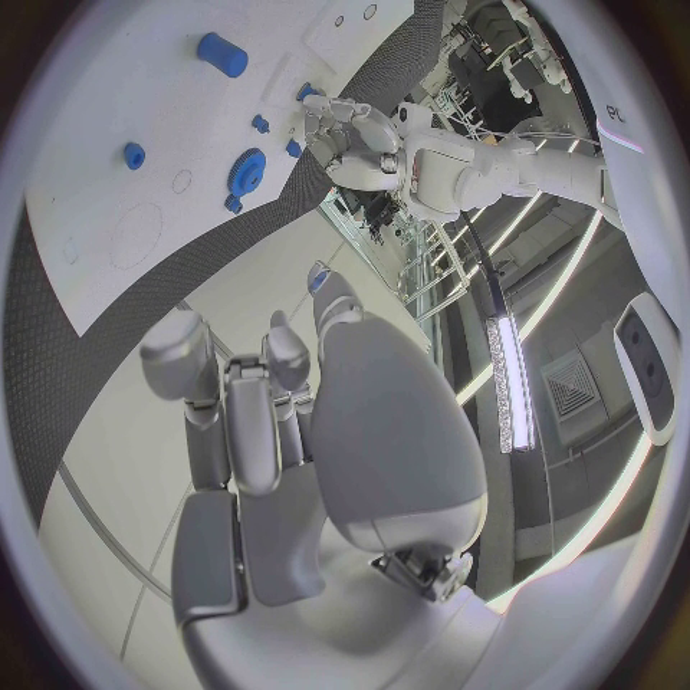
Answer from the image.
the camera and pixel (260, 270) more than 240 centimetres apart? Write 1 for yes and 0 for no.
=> 0
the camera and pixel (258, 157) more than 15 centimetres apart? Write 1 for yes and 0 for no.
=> 1
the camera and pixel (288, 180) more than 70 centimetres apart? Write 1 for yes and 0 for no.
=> 0
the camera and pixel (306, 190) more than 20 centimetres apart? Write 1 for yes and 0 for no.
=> 1
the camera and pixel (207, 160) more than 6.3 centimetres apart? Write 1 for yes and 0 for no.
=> 1
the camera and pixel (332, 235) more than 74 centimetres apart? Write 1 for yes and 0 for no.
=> 1
